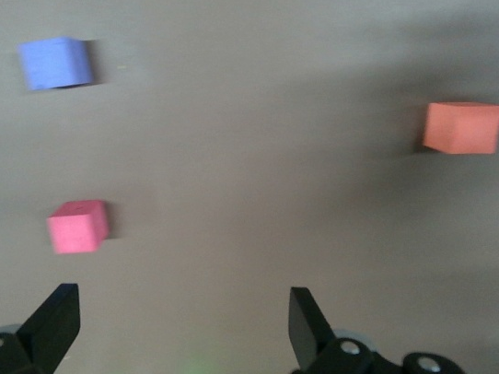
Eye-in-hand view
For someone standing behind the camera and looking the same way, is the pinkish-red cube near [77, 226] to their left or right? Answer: left
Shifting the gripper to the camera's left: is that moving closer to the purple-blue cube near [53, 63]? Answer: yes
